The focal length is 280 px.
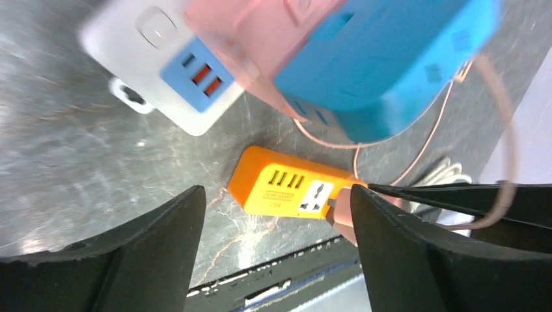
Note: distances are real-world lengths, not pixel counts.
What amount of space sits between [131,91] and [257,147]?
103 millimetres

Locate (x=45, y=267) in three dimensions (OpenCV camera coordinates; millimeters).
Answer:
(-41, 19, 48)

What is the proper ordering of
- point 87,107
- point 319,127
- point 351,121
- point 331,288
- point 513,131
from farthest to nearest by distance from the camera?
1. point 513,131
2. point 331,288
3. point 319,127
4. point 87,107
5. point 351,121

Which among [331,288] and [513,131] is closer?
[331,288]

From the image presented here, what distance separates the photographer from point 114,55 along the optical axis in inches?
5.17

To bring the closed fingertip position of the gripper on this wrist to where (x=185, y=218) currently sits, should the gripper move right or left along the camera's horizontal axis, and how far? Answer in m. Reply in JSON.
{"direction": "left", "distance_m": 0.038}

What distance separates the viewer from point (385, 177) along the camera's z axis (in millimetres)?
396

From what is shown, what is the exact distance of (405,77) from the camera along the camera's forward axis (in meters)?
0.073

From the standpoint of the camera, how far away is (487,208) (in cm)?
15.1

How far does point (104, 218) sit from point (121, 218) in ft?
0.035

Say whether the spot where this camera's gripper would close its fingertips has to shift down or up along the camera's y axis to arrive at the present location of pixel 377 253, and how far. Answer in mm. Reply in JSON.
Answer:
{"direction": "down", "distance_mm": 20}

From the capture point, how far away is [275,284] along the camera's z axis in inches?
14.17

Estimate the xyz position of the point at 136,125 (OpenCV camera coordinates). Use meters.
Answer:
(-0.093, -0.020, 0.180)

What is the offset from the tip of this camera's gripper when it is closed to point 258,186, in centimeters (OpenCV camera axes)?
(-1.6, 0.5, 7.1)

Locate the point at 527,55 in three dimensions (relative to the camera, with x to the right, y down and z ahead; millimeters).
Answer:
(440, -181, 496)

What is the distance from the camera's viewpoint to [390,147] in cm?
36.9

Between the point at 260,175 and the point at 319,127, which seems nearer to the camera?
the point at 260,175

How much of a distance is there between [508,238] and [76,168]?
0.261 meters

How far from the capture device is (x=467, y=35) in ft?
0.257

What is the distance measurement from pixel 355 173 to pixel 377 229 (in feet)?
0.780

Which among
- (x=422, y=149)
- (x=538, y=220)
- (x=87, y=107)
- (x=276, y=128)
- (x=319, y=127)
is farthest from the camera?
(x=422, y=149)

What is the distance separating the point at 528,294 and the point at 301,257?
338mm

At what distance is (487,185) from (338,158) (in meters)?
0.168

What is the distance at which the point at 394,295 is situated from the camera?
3.74 inches

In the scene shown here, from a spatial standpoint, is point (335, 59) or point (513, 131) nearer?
point (335, 59)

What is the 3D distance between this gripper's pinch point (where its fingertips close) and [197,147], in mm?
90

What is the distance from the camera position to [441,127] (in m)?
0.428
